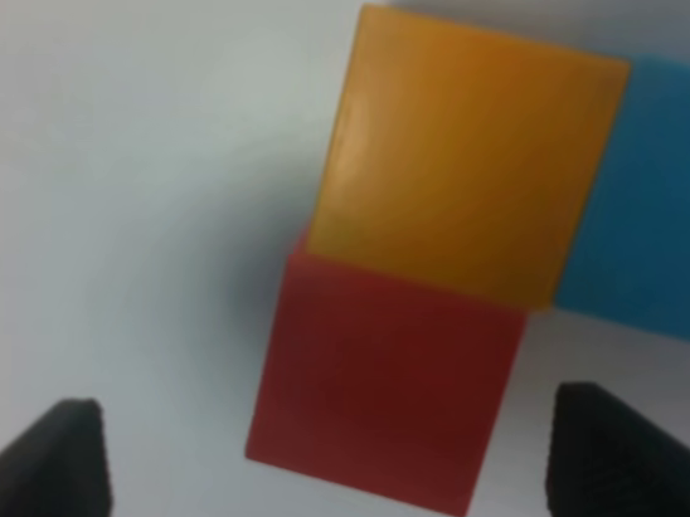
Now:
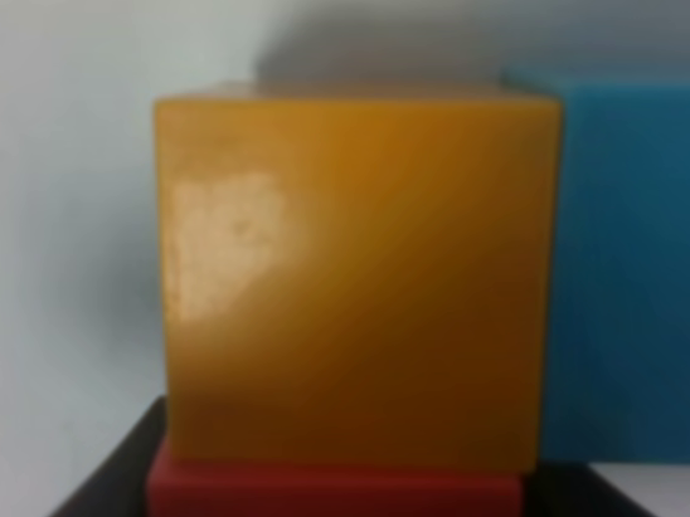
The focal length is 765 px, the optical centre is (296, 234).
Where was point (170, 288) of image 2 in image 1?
moved
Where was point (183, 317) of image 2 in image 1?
moved
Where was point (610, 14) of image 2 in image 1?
out of view
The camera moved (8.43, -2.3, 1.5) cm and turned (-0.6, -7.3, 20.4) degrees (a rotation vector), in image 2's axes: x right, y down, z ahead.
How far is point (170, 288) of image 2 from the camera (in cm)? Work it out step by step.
Same point in image 1: it moved, so can't triangulate
Depth: about 8.2 cm
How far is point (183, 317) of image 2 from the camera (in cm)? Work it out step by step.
Same point in image 1: it moved, so can't triangulate
Depth: about 8.3 cm
